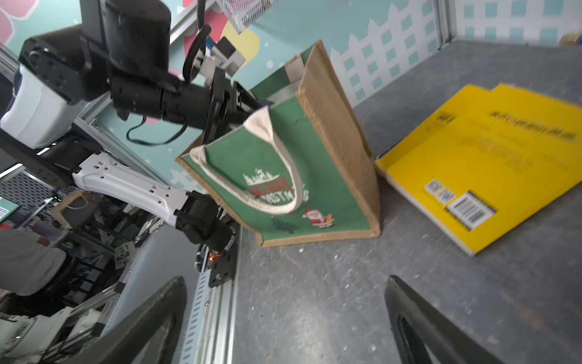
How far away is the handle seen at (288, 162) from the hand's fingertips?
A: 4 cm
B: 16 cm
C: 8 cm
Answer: B
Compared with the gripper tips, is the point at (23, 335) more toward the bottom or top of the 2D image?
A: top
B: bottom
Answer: B
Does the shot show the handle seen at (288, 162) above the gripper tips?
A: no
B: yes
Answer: B
